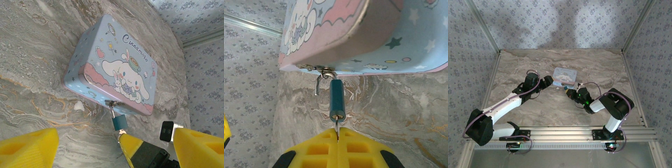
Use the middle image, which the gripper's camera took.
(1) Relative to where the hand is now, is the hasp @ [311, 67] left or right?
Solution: left
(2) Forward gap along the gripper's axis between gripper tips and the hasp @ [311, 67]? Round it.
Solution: about 0.04 meters
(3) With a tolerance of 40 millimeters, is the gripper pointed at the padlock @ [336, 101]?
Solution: yes
